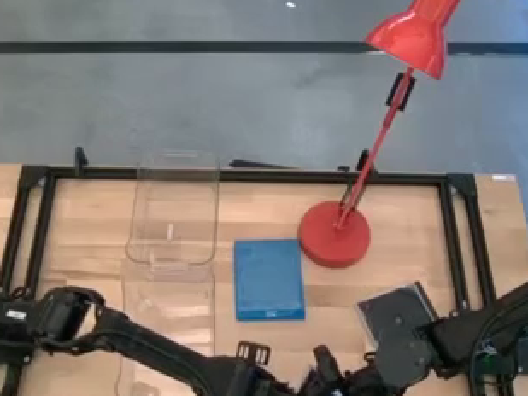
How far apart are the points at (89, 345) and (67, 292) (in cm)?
8.8
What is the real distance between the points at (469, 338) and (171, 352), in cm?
41.6
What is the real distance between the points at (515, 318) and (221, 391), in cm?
40.5
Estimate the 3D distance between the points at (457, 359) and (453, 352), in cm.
1.0
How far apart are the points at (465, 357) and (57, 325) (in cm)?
56.4
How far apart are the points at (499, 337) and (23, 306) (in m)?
0.771
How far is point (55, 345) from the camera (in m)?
0.707
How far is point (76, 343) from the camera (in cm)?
70.0
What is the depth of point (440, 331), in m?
0.790
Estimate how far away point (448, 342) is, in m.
0.782
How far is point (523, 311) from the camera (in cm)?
72.1
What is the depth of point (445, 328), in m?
0.786
